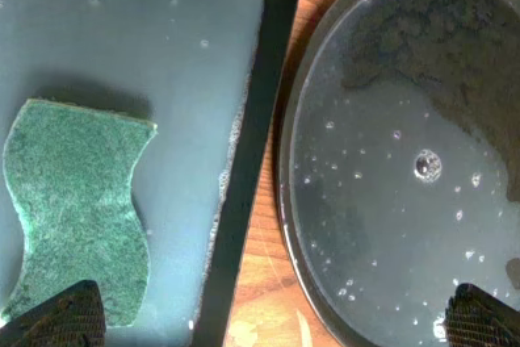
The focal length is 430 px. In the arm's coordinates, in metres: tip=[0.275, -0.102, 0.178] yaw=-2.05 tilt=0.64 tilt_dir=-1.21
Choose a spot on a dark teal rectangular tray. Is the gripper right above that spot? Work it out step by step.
Dark teal rectangular tray: at (261, 74)
Spot straight below the gripper: (142, 210)
Error right in the image ≈ 0.073 m
Error up in the image ≈ 0.087 m
Image right, in the arm's axes = (cos(yaw), sin(yaw)) = (cos(-2.05), sin(-2.05)) = (-0.461, -0.887)
Image up, in the arm's axes = (-sin(yaw), cos(yaw)) = (0.887, -0.461)
Move = error right × image right + error up × image up = 0.073 × (-0.461, -0.887) + 0.087 × (0.887, -0.461) = (0.044, -0.105) m
New position = tip + move = (0.275, -0.102) + (0.044, -0.105) = (0.319, -0.207) m
Length of the move = √(0.044² + (-0.105)²) = 0.114 m
Lined up (within 0.02 m)? 0.114 ≥ 0.02, so no
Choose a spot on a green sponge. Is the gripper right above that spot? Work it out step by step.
Green sponge: at (78, 226)
Spot straight below the gripper: (142, 210)
Error right in the image ≈ -0.036 m
Error up in the image ≈ -0.004 m
Image right, in the arm's axes = (cos(yaw), sin(yaw)) = (cos(-2.05), sin(-2.05)) = (-0.461, -0.887)
Image up, in the arm's axes = (-sin(yaw), cos(yaw)) = (0.887, -0.461)
Move = error right × image right + error up × image up = -0.036 × (-0.461, -0.887) + (-0.004) × (0.887, -0.461) = (0.013, 0.034) m
New position = tip + move = (0.275, -0.102) + (0.013, 0.034) = (0.288, -0.068) m
Length of the move = √(0.013² + 0.034²) = 0.036 m
Lined up (within 0.02 m)? 0.036 ≥ 0.02, so no
